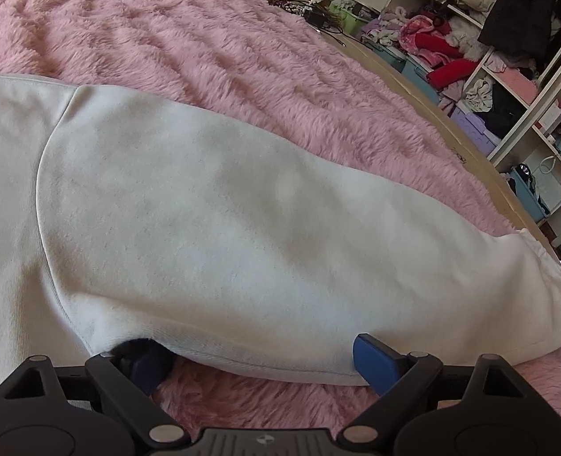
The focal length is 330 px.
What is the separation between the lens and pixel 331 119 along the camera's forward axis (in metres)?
0.32

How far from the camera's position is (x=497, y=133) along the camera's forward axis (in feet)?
4.49

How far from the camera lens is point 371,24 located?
186.2cm

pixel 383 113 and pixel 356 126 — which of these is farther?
pixel 383 113

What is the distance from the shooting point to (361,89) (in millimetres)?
456

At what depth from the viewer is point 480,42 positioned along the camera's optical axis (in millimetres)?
1268

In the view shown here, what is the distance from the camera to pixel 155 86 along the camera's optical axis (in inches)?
10.14

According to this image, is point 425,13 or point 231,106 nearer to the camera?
point 231,106

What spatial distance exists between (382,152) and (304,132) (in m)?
0.09

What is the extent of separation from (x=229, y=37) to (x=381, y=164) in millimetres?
284

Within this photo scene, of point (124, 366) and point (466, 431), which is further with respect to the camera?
point (124, 366)

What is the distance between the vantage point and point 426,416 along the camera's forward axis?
5.9cm

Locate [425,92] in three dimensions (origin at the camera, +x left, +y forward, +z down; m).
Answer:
(-0.819, 1.643, -0.778)

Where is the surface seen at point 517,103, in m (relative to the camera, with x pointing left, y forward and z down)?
(-1.195, 1.272, -0.659)

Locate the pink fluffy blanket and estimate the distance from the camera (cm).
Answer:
(173, 34), 36.4 cm

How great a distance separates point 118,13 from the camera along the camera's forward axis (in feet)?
1.26

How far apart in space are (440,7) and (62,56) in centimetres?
205.4

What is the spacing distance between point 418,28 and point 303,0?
3.281 ft
